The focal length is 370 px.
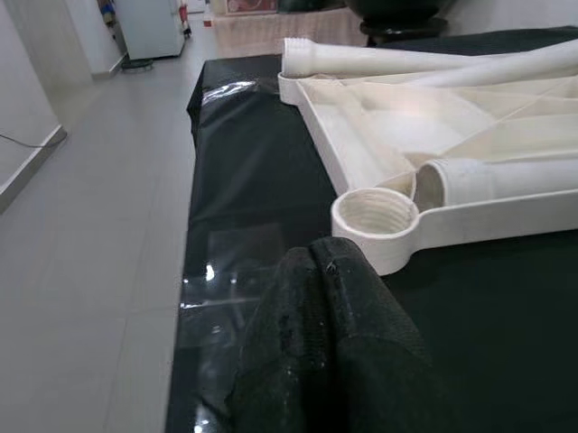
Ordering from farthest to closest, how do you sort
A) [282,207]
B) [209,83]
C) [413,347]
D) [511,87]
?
1. [209,83]
2. [511,87]
3. [282,207]
4. [413,347]

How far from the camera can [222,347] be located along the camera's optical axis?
0.215m

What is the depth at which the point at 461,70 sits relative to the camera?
0.466 metres

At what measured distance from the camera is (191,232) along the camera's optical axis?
30.3 centimetres

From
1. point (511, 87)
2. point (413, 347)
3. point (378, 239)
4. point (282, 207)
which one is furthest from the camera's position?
point (511, 87)

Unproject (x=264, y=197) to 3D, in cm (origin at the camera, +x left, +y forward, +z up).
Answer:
(2.6, 33.7, 2.2)

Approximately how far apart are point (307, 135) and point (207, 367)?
0.971ft

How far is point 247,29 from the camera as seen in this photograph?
1263 millimetres

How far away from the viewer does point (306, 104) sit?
44.1cm

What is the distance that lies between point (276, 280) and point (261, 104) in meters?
0.484

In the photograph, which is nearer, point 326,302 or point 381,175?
point 326,302

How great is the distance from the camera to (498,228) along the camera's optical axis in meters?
0.268

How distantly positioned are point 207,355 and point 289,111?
0.367 meters

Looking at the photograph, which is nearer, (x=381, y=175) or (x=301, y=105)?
(x=381, y=175)

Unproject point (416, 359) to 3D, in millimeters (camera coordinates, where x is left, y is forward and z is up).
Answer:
(-20, 61, -23)

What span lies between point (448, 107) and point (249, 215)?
0.281 m

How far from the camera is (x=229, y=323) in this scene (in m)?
0.228

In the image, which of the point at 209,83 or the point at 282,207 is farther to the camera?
the point at 209,83

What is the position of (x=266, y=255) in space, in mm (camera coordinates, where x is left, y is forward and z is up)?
(19, 276, -26)

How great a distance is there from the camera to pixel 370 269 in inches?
3.11

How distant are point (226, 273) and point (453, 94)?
1.176ft

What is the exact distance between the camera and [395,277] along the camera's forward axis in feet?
0.813

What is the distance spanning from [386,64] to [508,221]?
291 millimetres
